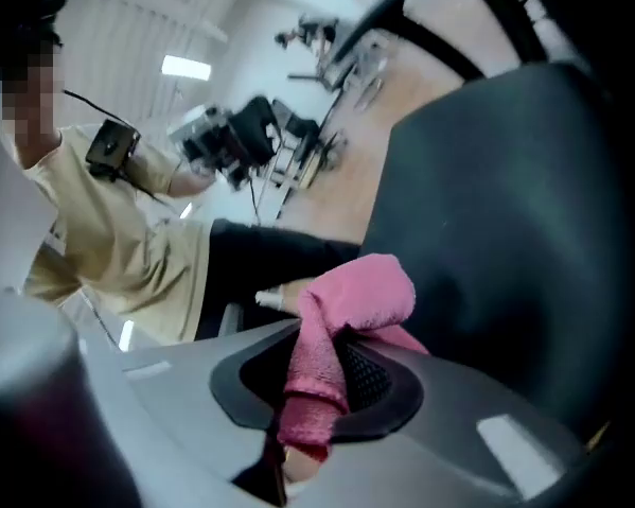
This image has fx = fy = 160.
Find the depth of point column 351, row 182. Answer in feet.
4.4 ft
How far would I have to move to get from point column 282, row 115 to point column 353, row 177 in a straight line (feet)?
4.2 ft
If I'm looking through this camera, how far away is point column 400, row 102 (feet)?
2.9 ft
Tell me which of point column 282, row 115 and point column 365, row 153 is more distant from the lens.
Point column 282, row 115
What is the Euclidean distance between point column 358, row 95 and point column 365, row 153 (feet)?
4.9 ft
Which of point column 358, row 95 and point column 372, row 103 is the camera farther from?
Point column 358, row 95
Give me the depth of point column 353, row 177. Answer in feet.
4.4 ft
